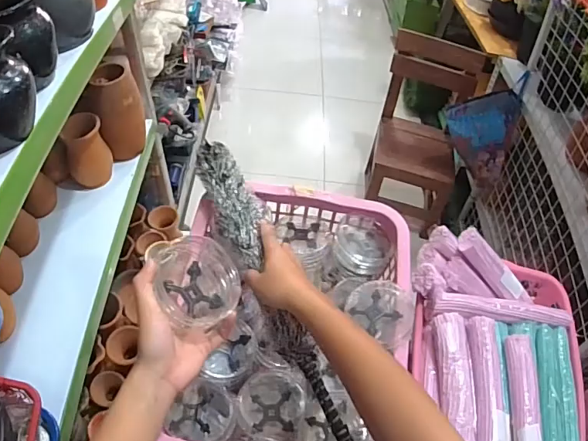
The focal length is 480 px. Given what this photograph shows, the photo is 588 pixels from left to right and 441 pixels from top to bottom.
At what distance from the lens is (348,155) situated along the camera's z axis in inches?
83.83

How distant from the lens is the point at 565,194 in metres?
1.132

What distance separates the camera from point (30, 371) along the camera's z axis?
0.738 metres

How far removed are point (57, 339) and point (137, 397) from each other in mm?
527

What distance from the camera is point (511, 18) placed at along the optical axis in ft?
5.045

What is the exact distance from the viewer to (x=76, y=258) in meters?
0.920

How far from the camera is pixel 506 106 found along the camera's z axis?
1372mm

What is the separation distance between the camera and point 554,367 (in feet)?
2.180

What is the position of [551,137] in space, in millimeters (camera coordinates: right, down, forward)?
(752, -245, 1207)

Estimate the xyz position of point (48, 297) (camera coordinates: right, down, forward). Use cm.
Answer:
(-48.9, 15.4, 84.9)

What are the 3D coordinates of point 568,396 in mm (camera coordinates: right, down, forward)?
(465, 265, 642)

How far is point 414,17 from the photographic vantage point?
2465 mm

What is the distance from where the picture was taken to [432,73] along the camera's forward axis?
157.4 centimetres

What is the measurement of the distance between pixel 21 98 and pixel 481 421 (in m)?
0.759
